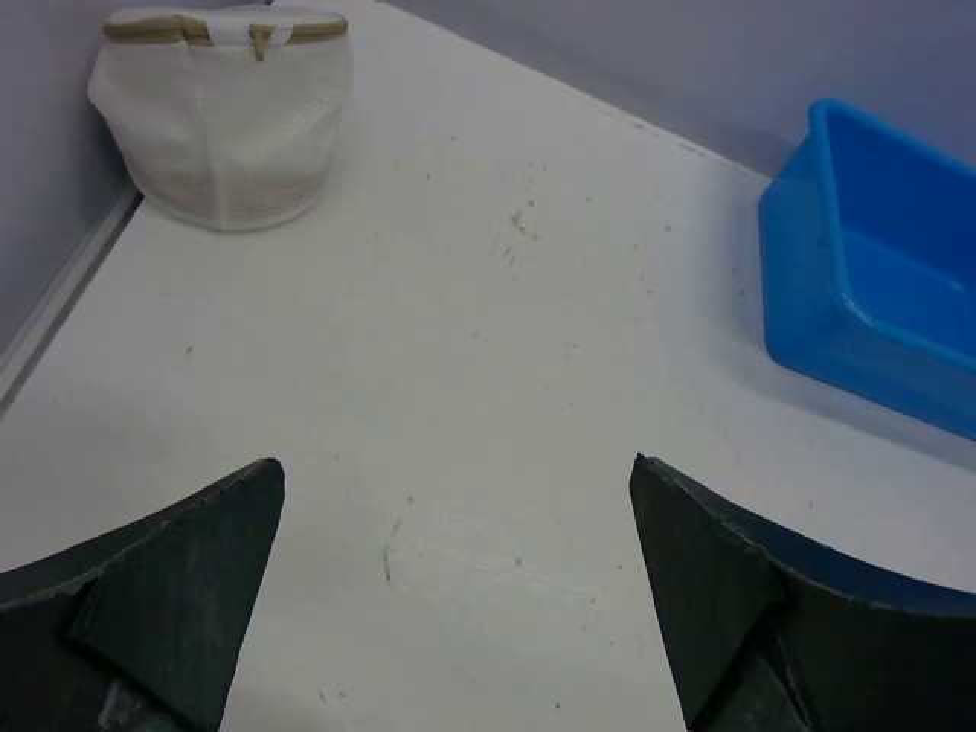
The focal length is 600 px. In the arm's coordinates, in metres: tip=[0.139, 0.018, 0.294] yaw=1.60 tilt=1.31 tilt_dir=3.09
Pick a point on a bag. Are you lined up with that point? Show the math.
Bag: pixel (218, 102)
Spot straight below the gripper: (346, 588)
Error right in the picture ≈ -0.128 m
Error up in the picture ≈ 0.287 m
Picture right, in the arm's axes = (cos(yaw), sin(yaw)) = (cos(1.60), sin(1.60)) = (-0.029, 1.000)
Picture up, in the arm's axes = (-sin(yaw), cos(yaw)) = (-1.000, -0.029)
Move = error right × picture right + error up × picture up = -0.128 × (-0.029, 1.000) + 0.287 × (-1.000, -0.029) = (-0.283, -0.136) m
Target = tip + move = (0.139, 0.018) + (-0.283, -0.136) = (-0.144, -0.118) m
Distance to move = √((-0.283)² + (-0.136)²) = 0.314 m
Lined up (within 0.02 m)? 0.314 ≥ 0.02, so no
